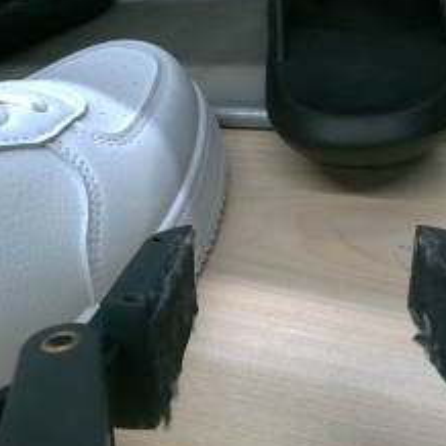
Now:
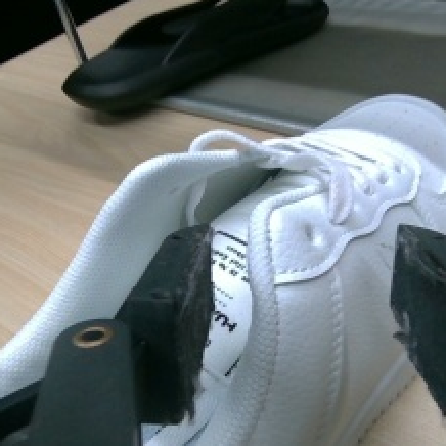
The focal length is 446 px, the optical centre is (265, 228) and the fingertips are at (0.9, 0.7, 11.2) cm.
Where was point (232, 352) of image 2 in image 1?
out of view
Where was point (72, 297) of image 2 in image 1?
out of view
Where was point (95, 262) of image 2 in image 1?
out of view
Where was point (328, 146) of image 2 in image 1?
out of view
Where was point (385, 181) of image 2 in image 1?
[3, 121]
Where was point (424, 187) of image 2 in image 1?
[87, 127]
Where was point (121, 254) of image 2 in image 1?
out of view
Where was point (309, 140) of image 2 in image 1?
out of view
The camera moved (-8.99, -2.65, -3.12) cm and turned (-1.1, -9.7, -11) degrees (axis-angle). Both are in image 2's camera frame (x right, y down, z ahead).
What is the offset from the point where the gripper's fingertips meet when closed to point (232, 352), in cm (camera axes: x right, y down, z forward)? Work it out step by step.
In image 1: out of view, so can't triangulate
Depth ~ 11.1 cm
Right of the camera = (x - centre x) * depth / focal length = (232 - 265) * 11.1 / 446 = -0.8 cm
Down from the camera = (y - centre y) * depth / focal length = (352 - 228) * 11.1 / 446 = 3.1 cm
Offset = (right, down, depth) - fingertips = (-0.8, 3.1, 11.1) - (0.9, 0.7, 11.2) = (-1.7, 2.4, -0.1) cm
Would the fingertips close on that exact spot? no
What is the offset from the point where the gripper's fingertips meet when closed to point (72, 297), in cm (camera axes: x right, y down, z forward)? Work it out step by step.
In image 1: out of view, so can't triangulate
Depth ~ 12.7 cm
Right of the camera = (x - centre x) * depth / focal length = (72 - 265) * 12.7 / 446 = -5.5 cm
Down from the camera = (y - centre y) * depth / focal length = (297 - 228) * 12.7 / 446 = 2.0 cm
Offset = (right, down, depth) - fingertips = (-5.5, 2.0, 12.7) - (0.9, 0.7, 11.2) = (-6.4, 1.3, 1.5) cm
Would the fingertips close on that exact spot? no
